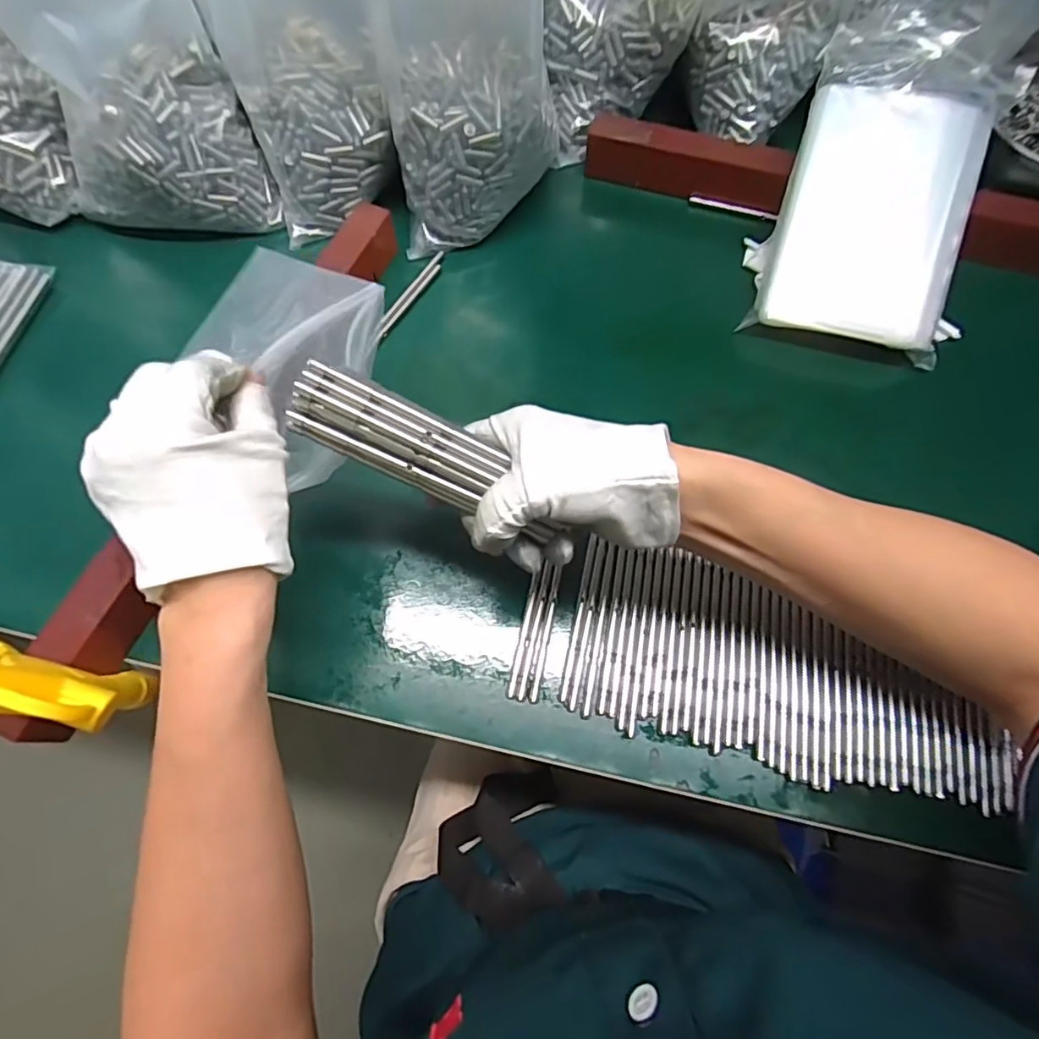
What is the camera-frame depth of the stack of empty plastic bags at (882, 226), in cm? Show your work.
Edges: (889, 89), (829, 335)
Actual size parallel to the image plane ≈ 17.7 cm
Apparent size = √((889 - 829)² + (335 - 89)²) = 253 px
Focal length ≈ 570 px
Depth = focal length · actual size / apparent size = 570 · 17.7 / 253 = 39.9 cm
